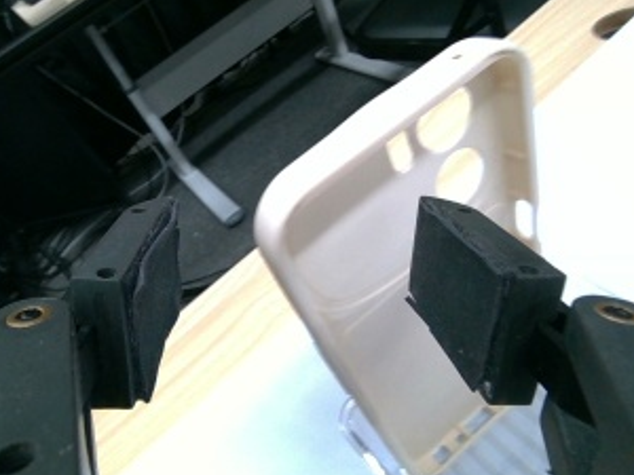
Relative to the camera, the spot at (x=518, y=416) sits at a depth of 21.4 centimetres.
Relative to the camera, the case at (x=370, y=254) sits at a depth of 12.2 centimetres.
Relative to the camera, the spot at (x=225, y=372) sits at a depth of 29.7 centimetres.
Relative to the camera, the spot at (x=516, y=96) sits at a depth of 12.4 centimetres.
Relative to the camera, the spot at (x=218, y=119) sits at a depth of 184.6 centimetres.
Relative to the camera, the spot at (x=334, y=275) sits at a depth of 12.6 centimetres.
